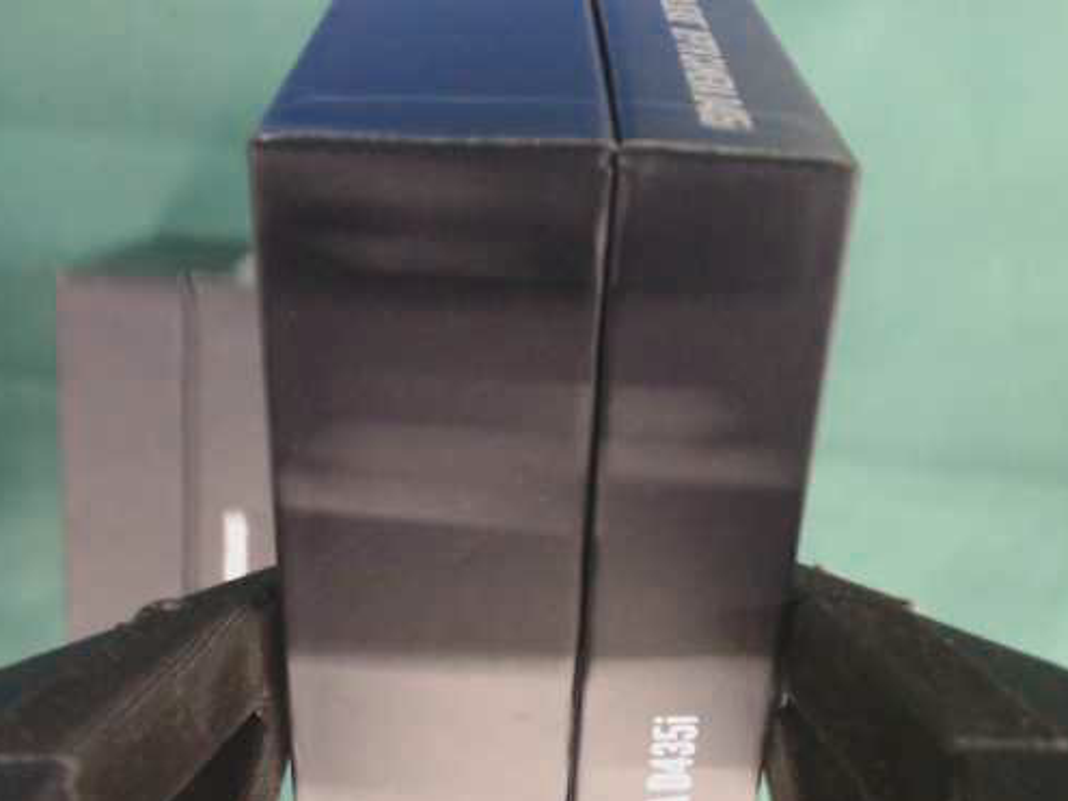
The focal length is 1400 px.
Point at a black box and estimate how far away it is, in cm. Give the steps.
Position in the image: (553, 430)
Edge pixels: (275, 496), (803, 496)
Size in pixels = 803 - 275 = 528 px
Actual size ~ 4.6 cm
Distance = focal length * actual size / size in pixels = 1400 * 4.6 / 528 = 12.2 cm
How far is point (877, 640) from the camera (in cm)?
11.6
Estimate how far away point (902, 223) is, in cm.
42.7
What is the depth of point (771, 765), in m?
0.145
